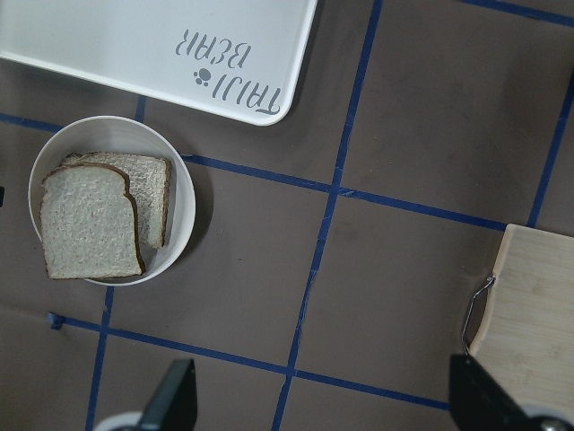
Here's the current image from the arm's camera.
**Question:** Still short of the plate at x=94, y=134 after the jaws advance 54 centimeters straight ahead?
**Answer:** Nope

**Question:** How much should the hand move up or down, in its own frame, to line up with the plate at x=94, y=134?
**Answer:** In gripper coordinates, the vertical correction needed to align with the plate at x=94, y=134 is 12.3 centimeters up.

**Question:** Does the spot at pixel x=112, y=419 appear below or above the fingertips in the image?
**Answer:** In the image, the spot at pixel x=112, y=419 is below the fingertips.

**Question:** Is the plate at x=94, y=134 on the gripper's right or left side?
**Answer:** From the hand's current position, the plate at x=94, y=134 is to the left.

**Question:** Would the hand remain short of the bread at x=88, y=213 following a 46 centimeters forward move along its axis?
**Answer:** Nope

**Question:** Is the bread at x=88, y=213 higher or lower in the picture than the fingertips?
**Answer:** The bread at x=88, y=213 is higher in the picture.

